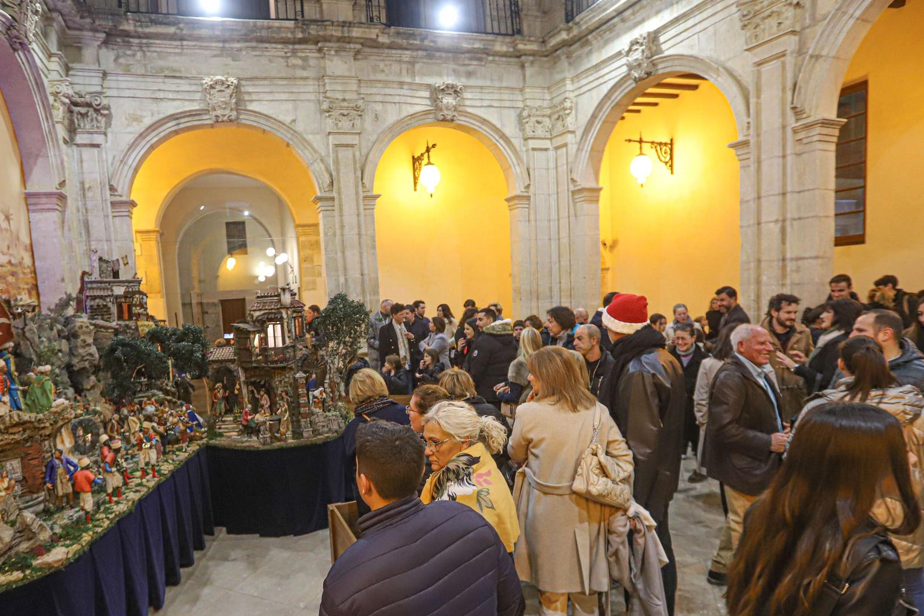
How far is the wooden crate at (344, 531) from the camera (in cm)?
278.7
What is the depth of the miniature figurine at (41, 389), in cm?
365.0
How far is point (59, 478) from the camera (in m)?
3.572
